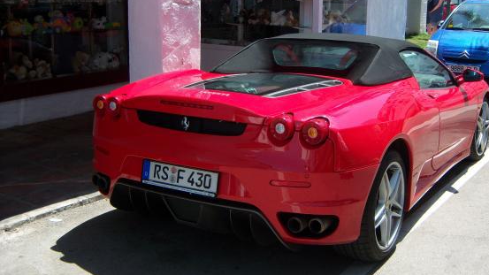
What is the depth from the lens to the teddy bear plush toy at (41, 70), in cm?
804.7
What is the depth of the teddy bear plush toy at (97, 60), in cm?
892.2
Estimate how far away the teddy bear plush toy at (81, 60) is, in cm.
863.3
